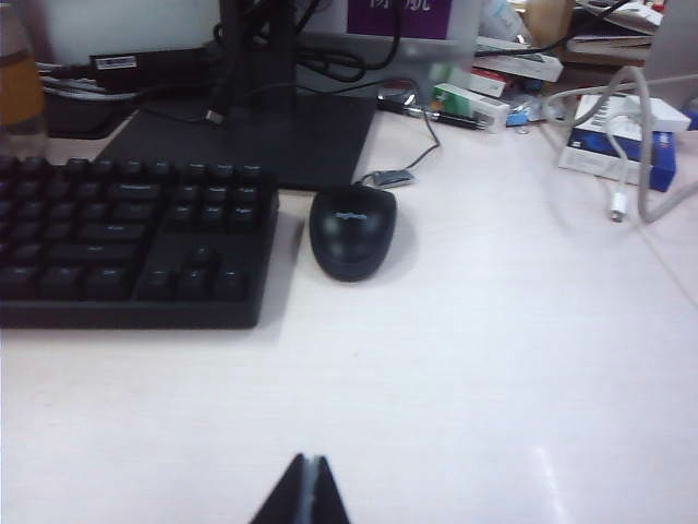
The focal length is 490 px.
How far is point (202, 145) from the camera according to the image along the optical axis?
46.3 centimetres

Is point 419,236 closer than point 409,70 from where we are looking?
Yes

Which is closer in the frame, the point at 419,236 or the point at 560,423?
the point at 560,423

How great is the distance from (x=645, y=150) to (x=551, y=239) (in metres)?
0.09

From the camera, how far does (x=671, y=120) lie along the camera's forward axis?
0.50m

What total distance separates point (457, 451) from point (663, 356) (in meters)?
0.15

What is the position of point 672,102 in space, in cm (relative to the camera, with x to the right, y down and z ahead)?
(37.9, -19.5, 60.0)

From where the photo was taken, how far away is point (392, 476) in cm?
22.3

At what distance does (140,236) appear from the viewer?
0.30m

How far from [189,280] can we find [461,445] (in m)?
0.17

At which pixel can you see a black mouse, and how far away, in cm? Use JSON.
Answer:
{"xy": [353, 227], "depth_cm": 32.7}

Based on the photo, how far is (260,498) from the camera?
0.694ft

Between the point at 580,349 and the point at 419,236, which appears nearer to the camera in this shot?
the point at 580,349

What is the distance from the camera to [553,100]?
0.60 metres

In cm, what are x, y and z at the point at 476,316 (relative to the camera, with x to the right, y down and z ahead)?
(7.4, 3.3, 30.9)

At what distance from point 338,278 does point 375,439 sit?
119mm

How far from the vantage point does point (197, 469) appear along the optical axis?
0.22 meters

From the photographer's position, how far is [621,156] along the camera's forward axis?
456mm
